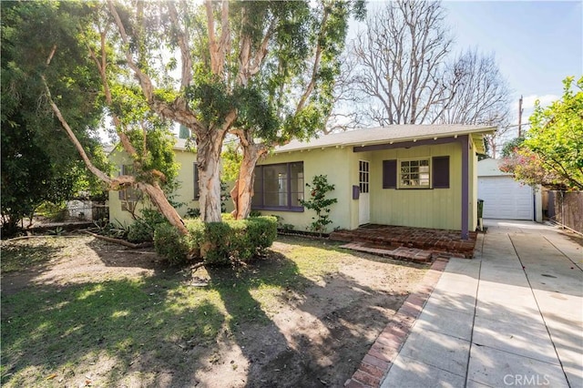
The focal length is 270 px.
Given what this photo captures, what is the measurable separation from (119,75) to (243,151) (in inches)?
142

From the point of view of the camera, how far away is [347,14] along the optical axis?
635 cm

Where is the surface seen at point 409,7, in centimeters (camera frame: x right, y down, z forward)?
(772, -1219, 1739)

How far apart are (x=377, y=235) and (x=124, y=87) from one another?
762cm

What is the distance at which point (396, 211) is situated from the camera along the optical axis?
928 cm

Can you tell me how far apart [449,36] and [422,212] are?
15.2 metres

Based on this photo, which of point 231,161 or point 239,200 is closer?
point 239,200

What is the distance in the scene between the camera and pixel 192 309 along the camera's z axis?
139 inches

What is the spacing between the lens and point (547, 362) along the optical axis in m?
2.36

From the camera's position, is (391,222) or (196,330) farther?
(391,222)

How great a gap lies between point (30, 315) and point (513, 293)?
21.8 ft

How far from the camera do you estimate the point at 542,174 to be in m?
9.49

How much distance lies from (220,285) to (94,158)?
509 centimetres

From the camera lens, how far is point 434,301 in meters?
3.72

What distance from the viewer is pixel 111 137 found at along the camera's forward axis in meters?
6.64

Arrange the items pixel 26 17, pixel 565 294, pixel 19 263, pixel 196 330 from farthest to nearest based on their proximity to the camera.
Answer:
pixel 19 263
pixel 26 17
pixel 565 294
pixel 196 330

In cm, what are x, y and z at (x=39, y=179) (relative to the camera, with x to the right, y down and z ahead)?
(-673, -38, 710)

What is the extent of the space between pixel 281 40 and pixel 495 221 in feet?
41.9

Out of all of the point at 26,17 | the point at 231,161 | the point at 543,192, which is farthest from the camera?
the point at 543,192

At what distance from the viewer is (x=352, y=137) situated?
29.3 feet

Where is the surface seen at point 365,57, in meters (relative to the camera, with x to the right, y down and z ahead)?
(5.32, -9.76, 19.05)

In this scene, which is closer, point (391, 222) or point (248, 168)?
point (248, 168)

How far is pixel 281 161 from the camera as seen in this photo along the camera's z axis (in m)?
10.0
